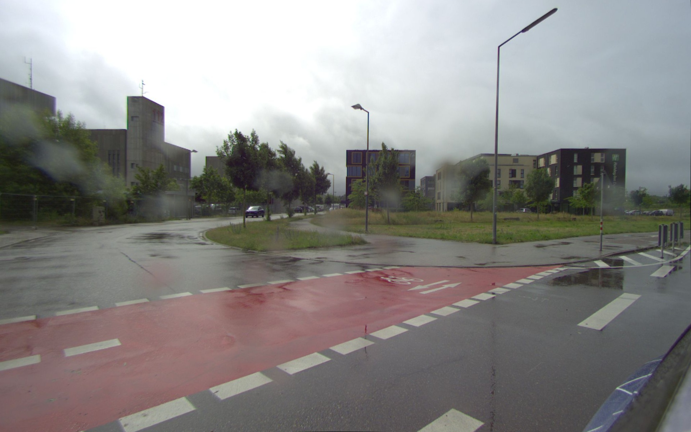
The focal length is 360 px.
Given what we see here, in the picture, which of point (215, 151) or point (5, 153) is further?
point (5, 153)

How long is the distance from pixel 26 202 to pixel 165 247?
62.6ft

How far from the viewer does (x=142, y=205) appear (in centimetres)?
3576

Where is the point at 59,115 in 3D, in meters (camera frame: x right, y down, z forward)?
(-22.98, -7.60, 29.13)

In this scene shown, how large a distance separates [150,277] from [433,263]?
23.6 ft

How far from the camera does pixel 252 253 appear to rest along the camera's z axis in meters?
12.8

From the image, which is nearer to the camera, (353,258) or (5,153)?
(353,258)

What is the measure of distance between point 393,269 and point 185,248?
8.21 m

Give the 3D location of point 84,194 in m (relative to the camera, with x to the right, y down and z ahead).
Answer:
(-19.79, -1.25, 27.54)

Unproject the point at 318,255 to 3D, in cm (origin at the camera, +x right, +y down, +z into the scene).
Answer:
(-74, 140, 1190)

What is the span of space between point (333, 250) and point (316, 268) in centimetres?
393

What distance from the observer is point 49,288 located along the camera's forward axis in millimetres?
6654

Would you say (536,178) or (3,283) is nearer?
(3,283)

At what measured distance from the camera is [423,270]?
890cm

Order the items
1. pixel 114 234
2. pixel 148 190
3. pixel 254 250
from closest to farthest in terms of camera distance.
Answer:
1. pixel 254 250
2. pixel 114 234
3. pixel 148 190

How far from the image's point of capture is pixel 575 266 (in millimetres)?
9866

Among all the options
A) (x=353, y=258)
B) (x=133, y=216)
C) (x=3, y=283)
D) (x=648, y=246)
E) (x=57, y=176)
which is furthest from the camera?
(x=133, y=216)

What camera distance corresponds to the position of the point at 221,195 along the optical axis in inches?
1911

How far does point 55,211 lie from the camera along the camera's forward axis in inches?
1048

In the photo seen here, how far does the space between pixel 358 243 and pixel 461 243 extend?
14.2ft

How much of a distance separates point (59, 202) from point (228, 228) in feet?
48.6

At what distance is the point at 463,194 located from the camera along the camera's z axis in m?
39.0

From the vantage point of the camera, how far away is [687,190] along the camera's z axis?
59490mm
